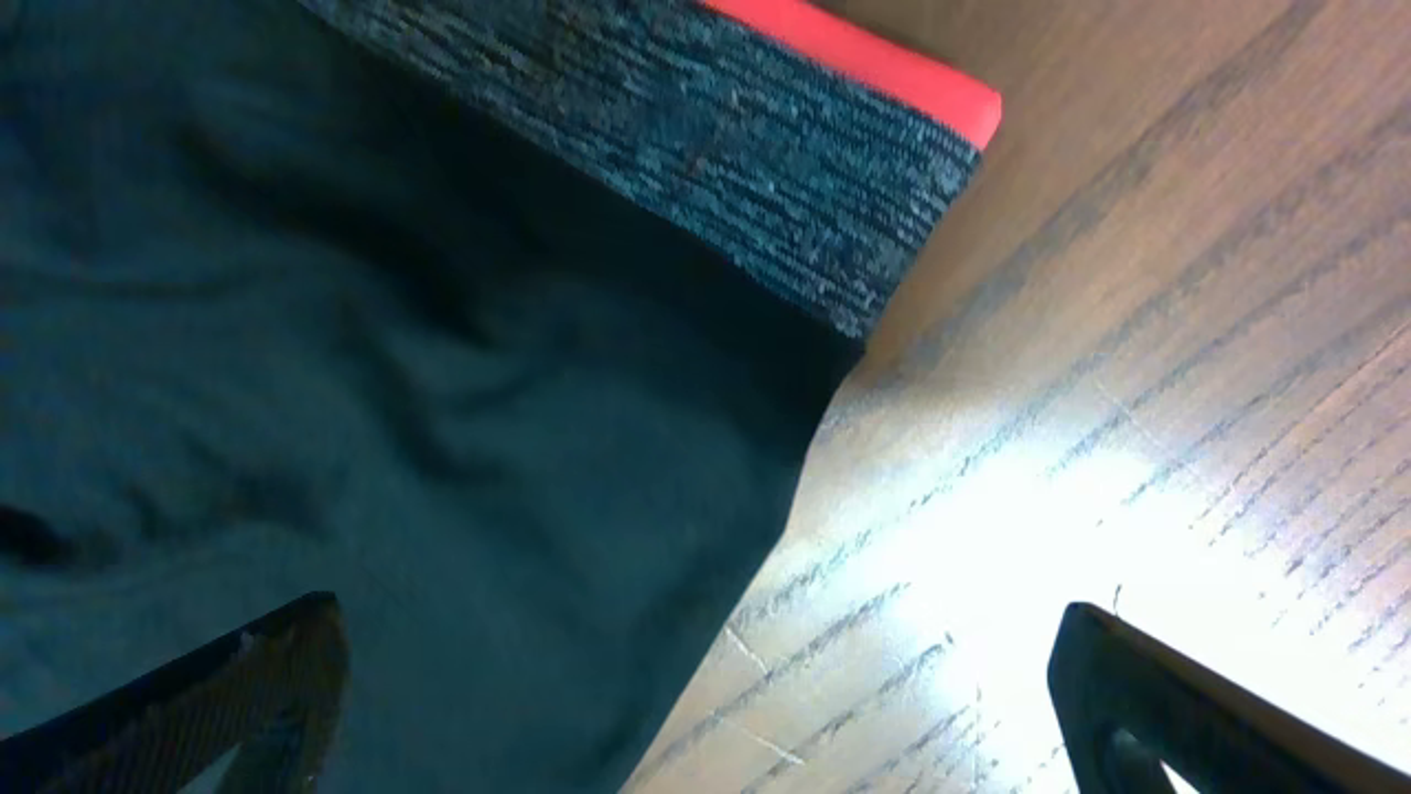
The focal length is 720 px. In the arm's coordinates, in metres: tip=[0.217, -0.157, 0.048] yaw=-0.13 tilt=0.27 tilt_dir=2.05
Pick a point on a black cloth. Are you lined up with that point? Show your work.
Black cloth: at (400, 382)
Going straight down, the gripper lands at: (743, 499)
Offset right in the picture ≈ -0.079 m
Offset up in the picture ≈ 0.022 m
Picture right, in the arm's axes = (cos(yaw), sin(yaw)) = (cos(-0.13), sin(-0.13)) = (0.992, -0.130)
Picture up, in the arm's axes = (-sin(yaw), cos(yaw)) = (0.130, 0.992)
Move = offset right * picture right + offset up * picture up = -0.079 * (0.992, -0.130) + 0.022 * (0.130, 0.992) = (-0.076, 0.032) m
Goal = tip + move = (0.217, -0.157) + (-0.076, 0.032) = (0.141, -0.125) m
Distance to move = sqrt((-0.076)^2 + 0.032^2) = 0.082 m
Lined up (within 0.02 m)? 0.082 >= 0.02, so no
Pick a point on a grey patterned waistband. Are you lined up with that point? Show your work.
Grey patterned waistband: at (766, 153)
Going straight down, the gripper lands at: (743, 499)
Offset right in the picture ≈ 0.003 m
Offset up in the picture ≈ 0.070 m
Picture right, in the arm's axes = (cos(yaw), sin(yaw)) = (cos(-0.13), sin(-0.13)) = (0.992, -0.130)
Picture up, in the arm's axes = (-sin(yaw), cos(yaw)) = (0.130, 0.992)
Move = offset right * picture right + offset up * picture up = 0.003 * (0.992, -0.130) + 0.070 * (0.130, 0.992) = (0.012, 0.069) m
Goal = tip + move = (0.217, -0.157) + (0.012, 0.069) = (0.229, -0.088) m
Distance to move = sqrt(0.012^2 + 0.069^2) = 0.070 m
Lined up (within 0.02 m)? 0.070 >= 0.02, so no
